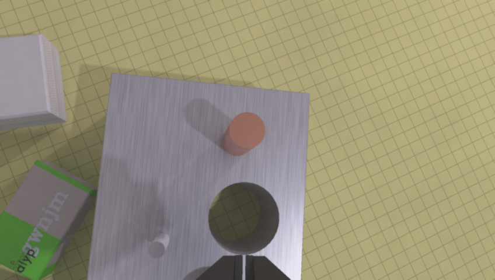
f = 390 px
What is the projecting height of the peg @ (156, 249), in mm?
32 millimeters

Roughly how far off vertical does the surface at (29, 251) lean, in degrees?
90°

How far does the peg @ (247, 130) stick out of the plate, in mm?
38 millimeters

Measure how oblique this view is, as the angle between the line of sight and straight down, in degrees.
11°

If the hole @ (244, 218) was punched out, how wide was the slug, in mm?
35 millimeters

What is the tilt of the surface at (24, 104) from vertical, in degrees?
90°

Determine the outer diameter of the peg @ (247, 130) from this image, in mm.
15 millimeters

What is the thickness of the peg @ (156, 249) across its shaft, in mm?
7 millimeters

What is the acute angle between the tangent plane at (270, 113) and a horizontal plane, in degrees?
0°

